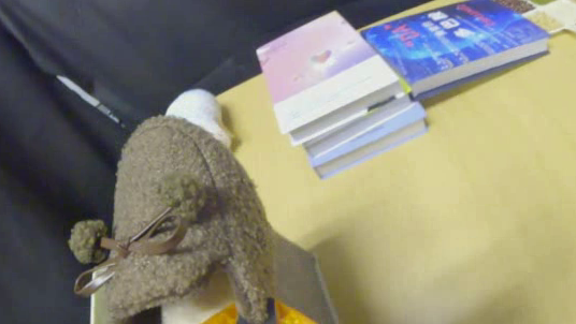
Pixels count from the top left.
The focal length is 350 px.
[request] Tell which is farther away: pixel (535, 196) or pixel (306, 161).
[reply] pixel (306, 161)
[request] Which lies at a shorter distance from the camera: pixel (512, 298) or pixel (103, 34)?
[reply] pixel (512, 298)
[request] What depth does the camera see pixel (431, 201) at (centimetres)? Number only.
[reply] 37.5
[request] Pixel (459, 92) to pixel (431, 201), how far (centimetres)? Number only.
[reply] 19.5
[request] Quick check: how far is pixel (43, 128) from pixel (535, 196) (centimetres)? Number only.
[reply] 85.1
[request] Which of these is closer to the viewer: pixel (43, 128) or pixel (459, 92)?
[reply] pixel (459, 92)
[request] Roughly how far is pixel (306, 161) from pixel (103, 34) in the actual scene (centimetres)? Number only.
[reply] 57.1
